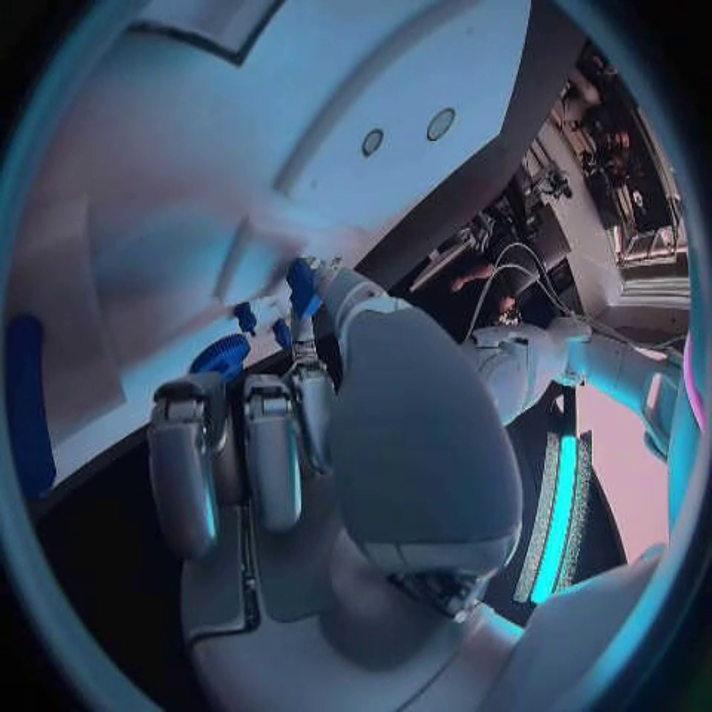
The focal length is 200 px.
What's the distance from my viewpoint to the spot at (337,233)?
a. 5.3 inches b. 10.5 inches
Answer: a
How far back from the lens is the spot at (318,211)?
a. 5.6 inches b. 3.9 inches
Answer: b
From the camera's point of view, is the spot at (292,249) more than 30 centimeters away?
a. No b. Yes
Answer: a
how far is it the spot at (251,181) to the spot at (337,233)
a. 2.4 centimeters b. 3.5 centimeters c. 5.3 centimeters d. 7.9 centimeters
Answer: d
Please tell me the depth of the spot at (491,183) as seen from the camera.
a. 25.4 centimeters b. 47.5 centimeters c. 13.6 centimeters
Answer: a
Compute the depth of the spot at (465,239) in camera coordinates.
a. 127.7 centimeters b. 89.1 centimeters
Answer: a
